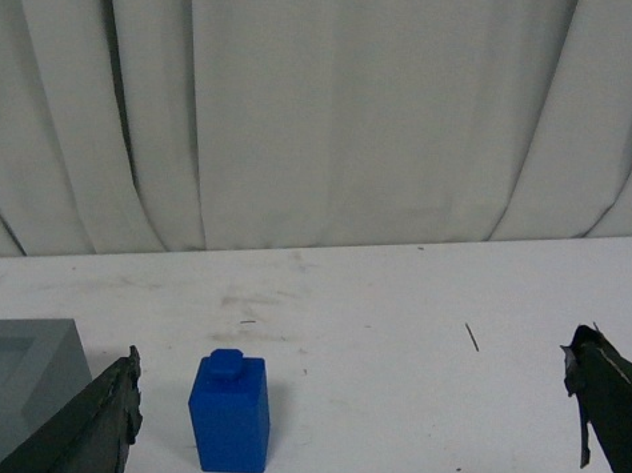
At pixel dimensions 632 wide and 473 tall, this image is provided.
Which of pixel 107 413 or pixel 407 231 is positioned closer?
pixel 107 413

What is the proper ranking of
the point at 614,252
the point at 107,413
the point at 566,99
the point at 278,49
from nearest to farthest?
the point at 107,413 → the point at 278,49 → the point at 566,99 → the point at 614,252

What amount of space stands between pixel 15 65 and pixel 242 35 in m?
0.211

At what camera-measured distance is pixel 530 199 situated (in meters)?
0.592

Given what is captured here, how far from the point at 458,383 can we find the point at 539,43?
317mm

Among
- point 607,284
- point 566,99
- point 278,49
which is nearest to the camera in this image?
point 278,49

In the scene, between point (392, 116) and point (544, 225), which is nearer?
point (392, 116)

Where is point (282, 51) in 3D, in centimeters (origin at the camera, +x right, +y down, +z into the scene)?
(-3.1, -16.7, 47.8)

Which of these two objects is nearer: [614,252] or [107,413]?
[107,413]

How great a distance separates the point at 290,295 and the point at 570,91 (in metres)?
0.335

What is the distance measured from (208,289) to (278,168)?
0.147 meters

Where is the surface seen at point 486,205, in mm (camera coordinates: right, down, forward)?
(188, -34, 598)

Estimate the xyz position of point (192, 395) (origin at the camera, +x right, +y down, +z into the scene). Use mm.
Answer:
(-79, 102, 335)

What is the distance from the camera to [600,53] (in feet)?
1.625

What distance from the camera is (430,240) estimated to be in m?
0.628

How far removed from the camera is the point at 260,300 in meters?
0.539

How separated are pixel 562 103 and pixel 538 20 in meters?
0.084

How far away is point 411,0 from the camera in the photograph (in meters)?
0.462

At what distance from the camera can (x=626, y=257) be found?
607 millimetres

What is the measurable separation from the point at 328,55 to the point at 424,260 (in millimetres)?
251

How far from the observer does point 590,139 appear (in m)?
0.549

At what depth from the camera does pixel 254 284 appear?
56.2 cm

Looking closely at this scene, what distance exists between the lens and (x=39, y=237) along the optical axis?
0.593 meters
